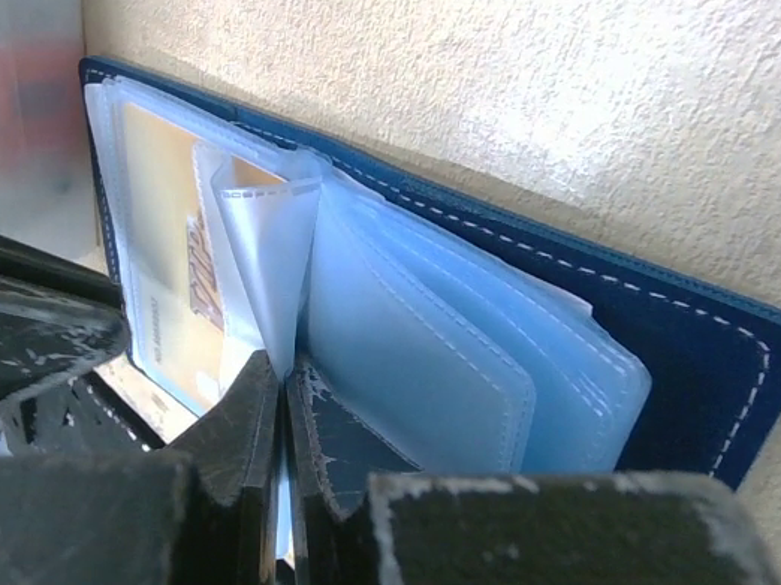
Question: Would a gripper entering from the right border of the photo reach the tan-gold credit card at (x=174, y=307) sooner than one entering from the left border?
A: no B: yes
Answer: A

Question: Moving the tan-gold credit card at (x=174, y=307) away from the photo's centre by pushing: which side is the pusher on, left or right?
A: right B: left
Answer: A

